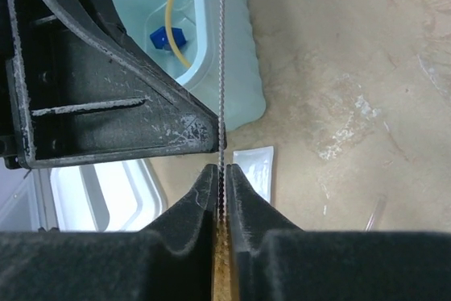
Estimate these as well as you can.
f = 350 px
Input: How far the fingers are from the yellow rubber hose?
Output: 39.6 cm.
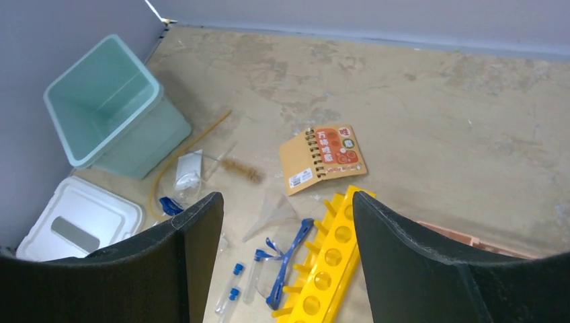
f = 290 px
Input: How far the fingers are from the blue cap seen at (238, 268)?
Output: 38.2 cm.
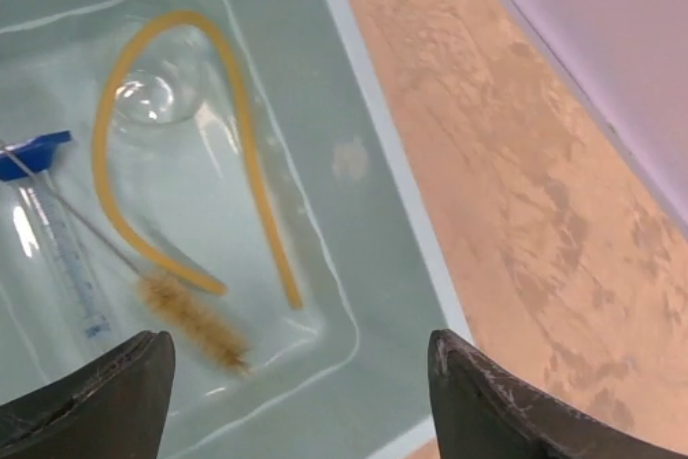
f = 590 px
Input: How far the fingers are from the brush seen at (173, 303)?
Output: 24.2 cm.
